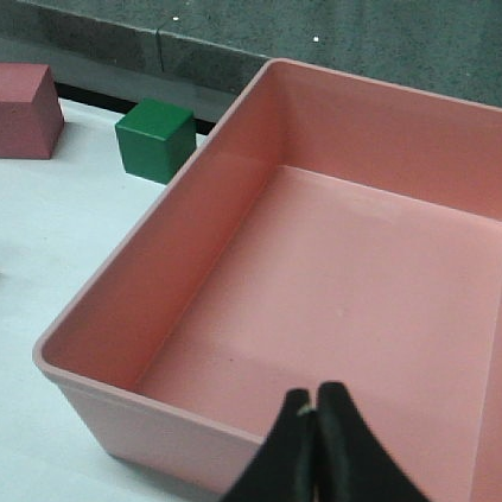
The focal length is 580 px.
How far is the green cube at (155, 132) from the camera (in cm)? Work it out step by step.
Real size ≈ 6.6 cm
Endpoints: (143, 176), (164, 103)
Apparent size = √((164 - 143)² + (176 - 103)²) = 76 px
Depth = focal length × real size / apparent size = 580 × 6.6 / 76 = 50.4 cm
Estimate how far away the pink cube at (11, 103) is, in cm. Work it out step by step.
Real size ≈ 8.1 cm
Endpoints: (11, 63), (11, 157)
Apparent size = 157 - 63 = 94 px
Depth = focal length × real size / apparent size = 580 × 8.1 / 94 = 50.0 cm
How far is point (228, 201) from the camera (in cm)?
45.5
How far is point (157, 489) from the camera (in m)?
0.340
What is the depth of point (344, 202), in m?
0.518
